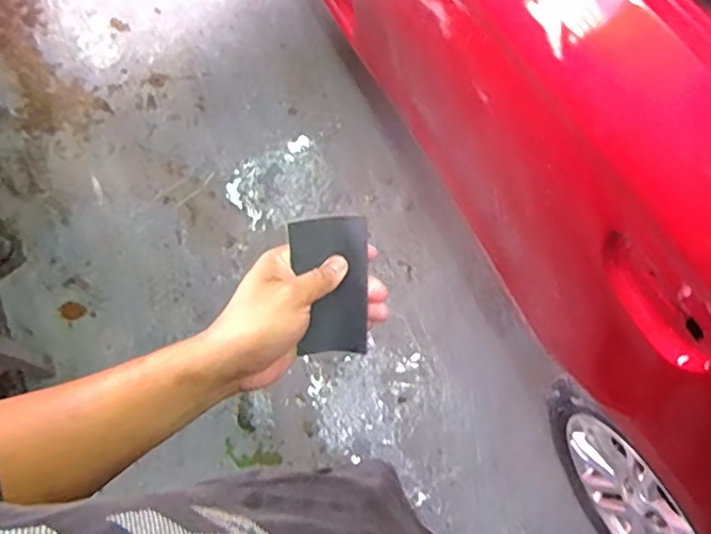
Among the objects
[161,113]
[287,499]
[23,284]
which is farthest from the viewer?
[161,113]

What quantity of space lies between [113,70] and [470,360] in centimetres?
137.8

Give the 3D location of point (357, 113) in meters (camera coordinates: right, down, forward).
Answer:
(0.008, -0.454, 1.772)

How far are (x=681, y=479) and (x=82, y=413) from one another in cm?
88.8

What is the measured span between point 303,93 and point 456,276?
28.32 inches

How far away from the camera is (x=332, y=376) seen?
1.489 metres

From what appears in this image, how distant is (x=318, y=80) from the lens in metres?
1.775

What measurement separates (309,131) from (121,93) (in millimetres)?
590

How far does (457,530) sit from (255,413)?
55.0 centimetres

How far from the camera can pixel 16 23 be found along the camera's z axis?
1993 mm

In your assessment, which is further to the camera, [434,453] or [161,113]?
[161,113]

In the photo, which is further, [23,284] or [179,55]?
[179,55]

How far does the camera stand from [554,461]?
1373 millimetres

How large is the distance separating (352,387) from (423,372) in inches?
7.10

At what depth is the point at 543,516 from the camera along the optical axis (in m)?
1.362

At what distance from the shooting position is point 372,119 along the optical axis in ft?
5.782

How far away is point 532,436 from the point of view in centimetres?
137.9

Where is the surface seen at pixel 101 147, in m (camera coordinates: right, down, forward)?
(-0.739, -0.349, 1.800)

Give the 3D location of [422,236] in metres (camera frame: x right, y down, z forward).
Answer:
(0.181, -0.081, 1.597)

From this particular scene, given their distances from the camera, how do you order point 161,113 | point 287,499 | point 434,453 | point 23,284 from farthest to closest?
1. point 161,113
2. point 23,284
3. point 434,453
4. point 287,499

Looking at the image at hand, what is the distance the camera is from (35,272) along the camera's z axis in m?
1.641

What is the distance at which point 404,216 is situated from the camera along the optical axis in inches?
64.18

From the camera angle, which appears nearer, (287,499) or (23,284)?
(287,499)
